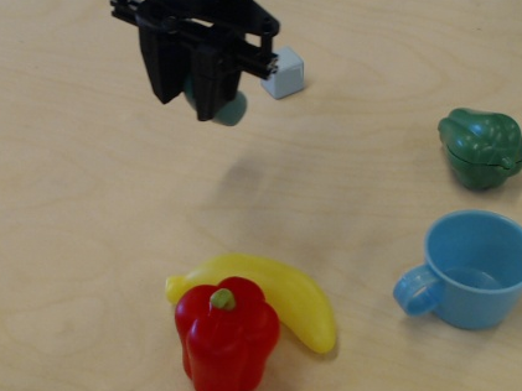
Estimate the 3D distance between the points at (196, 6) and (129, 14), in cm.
5.7
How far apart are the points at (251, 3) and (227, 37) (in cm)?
2.0
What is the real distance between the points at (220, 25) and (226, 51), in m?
0.02
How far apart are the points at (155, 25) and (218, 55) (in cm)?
4.2
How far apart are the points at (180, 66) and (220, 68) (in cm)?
5.0
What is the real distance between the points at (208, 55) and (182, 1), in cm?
2.8
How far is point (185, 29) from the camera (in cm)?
38.5
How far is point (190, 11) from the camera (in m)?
0.36
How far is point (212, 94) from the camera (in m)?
0.39
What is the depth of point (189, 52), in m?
0.42
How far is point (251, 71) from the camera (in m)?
0.38
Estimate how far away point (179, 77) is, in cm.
42.3
